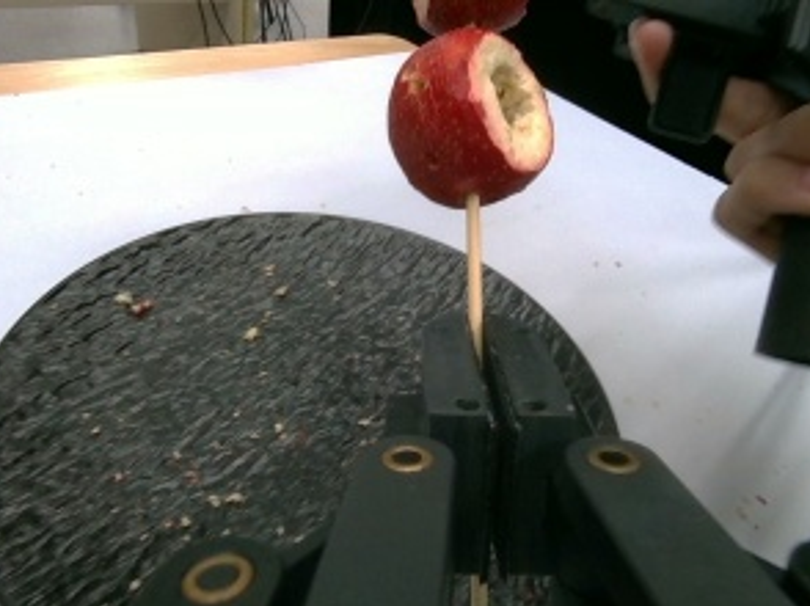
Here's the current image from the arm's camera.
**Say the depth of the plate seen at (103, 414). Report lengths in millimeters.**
The depth is 187 millimeters.

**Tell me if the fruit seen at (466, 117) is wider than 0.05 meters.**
no

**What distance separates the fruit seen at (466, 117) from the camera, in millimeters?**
Approximately 91 millimeters.

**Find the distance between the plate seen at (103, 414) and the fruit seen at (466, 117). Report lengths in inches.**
It's about 6 inches.

